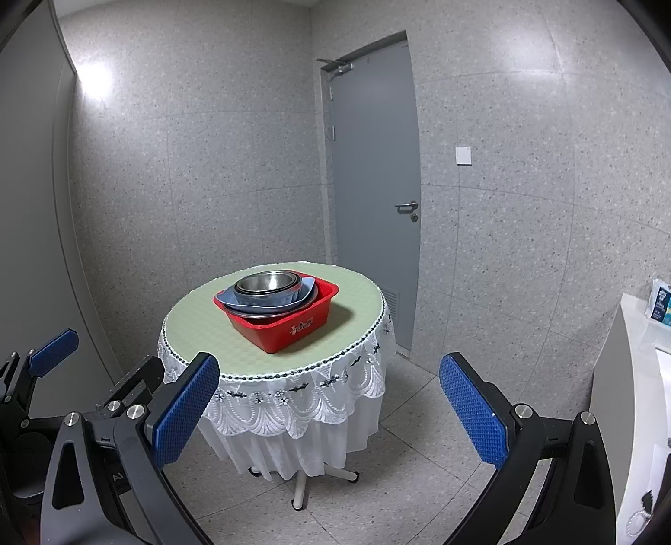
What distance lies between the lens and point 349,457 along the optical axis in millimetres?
1135

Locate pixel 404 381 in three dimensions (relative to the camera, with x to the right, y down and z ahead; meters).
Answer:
(0.456, 0.715, 1.643)

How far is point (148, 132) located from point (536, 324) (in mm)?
2434

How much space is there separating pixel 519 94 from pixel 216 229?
6.414 feet

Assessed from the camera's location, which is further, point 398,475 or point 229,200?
point 229,200

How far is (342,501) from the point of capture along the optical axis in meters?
0.895

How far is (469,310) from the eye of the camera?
1401 mm

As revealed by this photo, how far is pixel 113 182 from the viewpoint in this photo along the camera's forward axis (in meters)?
1.139

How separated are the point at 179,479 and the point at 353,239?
2064mm

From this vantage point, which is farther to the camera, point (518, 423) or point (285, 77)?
point (285, 77)

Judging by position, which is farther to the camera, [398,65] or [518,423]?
[398,65]

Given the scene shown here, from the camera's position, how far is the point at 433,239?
151.4cm

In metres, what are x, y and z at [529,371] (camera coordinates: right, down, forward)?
(1.055, 0.530, 1.112)

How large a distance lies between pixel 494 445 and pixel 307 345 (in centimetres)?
52.2

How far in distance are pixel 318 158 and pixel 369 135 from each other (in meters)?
0.560

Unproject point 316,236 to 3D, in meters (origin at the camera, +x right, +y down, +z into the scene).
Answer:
(-0.161, -0.312, 2.310)

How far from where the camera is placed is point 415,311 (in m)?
1.798

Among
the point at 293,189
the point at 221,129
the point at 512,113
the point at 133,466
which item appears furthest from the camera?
the point at 293,189

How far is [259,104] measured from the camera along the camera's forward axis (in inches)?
66.05

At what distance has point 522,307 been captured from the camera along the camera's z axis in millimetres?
1127

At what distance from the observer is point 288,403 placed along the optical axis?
1.622 ft

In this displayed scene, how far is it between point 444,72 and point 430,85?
0.125 meters

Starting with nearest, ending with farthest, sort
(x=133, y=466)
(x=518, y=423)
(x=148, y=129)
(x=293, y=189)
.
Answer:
(x=133, y=466) < (x=518, y=423) < (x=148, y=129) < (x=293, y=189)
